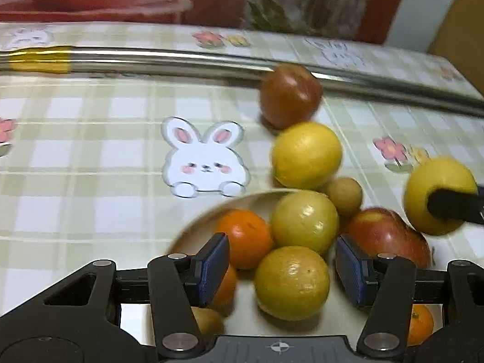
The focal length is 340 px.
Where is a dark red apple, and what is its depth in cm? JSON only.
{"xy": [289, 96], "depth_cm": 30.4}
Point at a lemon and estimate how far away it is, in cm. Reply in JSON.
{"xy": [306, 154], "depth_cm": 25.4}
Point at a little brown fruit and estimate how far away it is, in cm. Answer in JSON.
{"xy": [345, 195], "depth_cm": 23.4}
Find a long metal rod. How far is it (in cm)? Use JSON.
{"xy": [177, 62], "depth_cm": 34.0}
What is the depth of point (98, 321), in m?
0.061
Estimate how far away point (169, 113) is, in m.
0.309
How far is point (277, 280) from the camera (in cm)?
17.7
